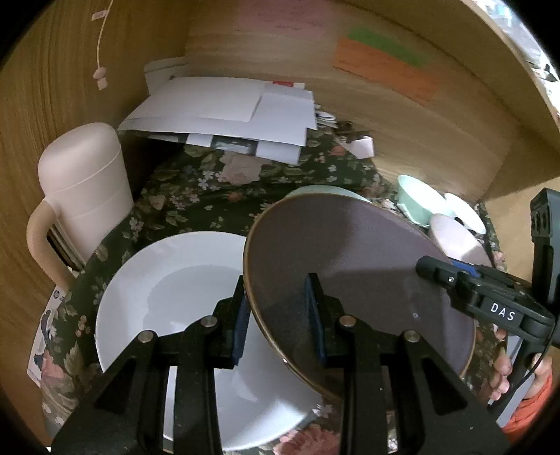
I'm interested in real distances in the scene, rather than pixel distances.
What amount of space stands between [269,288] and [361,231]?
4.28 inches

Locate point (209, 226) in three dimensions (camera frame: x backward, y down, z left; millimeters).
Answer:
(-242, 1, 82)

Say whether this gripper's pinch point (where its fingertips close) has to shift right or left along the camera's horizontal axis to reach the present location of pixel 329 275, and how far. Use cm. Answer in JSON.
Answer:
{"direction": "right", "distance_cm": 3.5}

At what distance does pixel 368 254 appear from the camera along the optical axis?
169 millimetres

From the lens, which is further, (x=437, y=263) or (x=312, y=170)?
(x=312, y=170)

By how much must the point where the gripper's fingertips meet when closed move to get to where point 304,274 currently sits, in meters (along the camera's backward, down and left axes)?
(-0.006, -0.003, -0.016)

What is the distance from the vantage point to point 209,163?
246 mm

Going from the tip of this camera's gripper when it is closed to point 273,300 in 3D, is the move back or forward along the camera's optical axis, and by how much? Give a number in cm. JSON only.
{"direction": "back", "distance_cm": 2.1}

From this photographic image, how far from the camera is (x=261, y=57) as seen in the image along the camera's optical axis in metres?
0.278

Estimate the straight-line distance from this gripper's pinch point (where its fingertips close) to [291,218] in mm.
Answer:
52

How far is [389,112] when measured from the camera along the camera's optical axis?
32.2 cm

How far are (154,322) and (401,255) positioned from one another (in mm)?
226

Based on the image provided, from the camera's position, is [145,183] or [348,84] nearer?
[145,183]

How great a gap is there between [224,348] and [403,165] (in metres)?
0.466

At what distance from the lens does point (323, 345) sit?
0.068 meters

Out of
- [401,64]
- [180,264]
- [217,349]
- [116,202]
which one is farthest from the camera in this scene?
[401,64]

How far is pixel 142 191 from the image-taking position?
0.651 ft

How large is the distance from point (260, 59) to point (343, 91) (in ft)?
0.506

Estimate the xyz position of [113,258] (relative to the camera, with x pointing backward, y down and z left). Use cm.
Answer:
(-14.0, 2.8, 14.1)

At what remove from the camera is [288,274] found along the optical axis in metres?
0.130

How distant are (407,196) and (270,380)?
355mm

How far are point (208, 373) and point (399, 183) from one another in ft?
1.366

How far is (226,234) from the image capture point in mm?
213

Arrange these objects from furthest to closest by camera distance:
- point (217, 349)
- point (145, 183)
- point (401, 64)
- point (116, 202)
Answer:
point (401, 64) → point (145, 183) → point (116, 202) → point (217, 349)

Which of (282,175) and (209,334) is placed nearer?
(209,334)

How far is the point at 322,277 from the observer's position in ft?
0.470

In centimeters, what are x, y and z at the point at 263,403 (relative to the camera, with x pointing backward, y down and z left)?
(-12.2, 13.5, 1.3)
